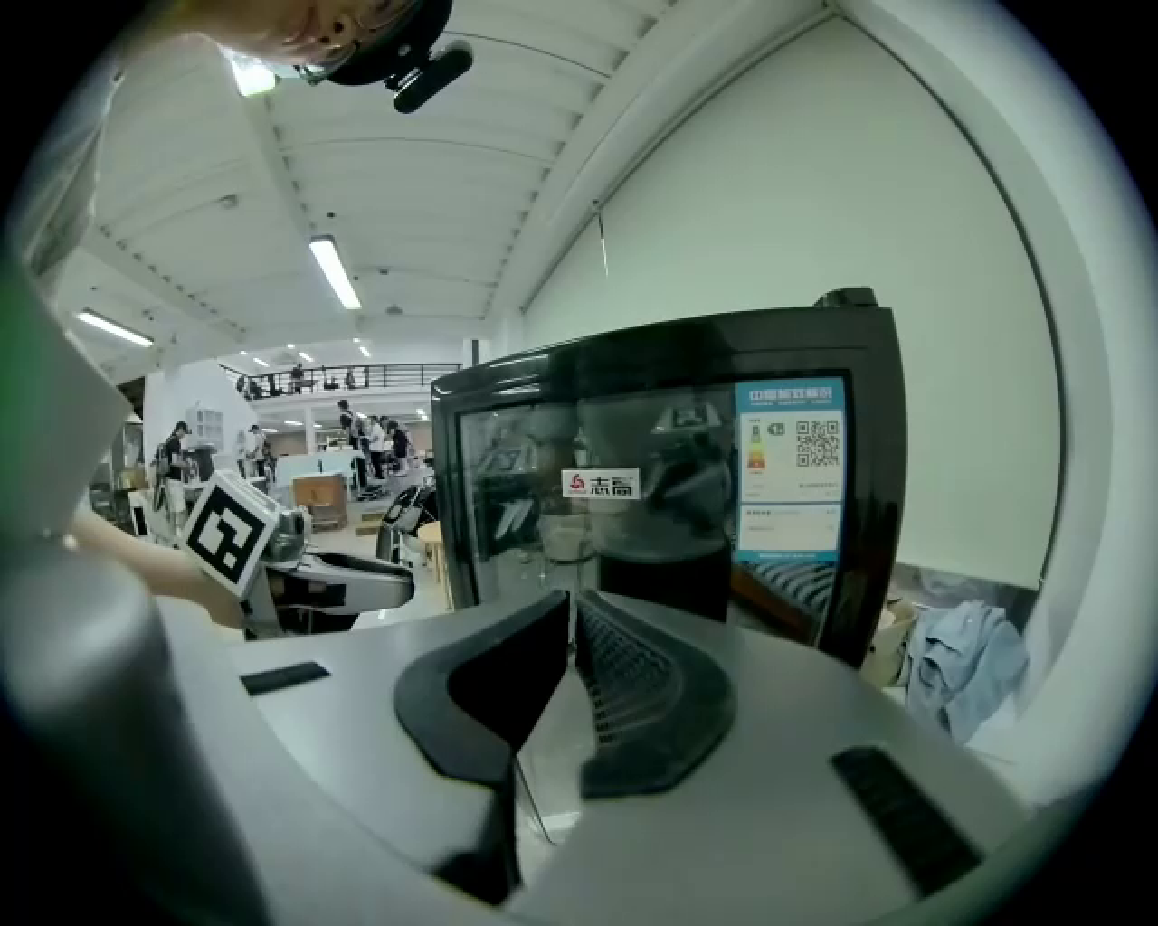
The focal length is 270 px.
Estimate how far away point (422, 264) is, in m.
2.29
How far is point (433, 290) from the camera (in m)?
2.79
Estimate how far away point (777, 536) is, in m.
0.14
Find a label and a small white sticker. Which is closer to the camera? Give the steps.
Label: pixel (789, 422), depth ≈ 13.7 cm
Small white sticker: pixel (581, 483), depth ≈ 19.8 cm
Comparison: 13.7 < 19.8
Answer: label
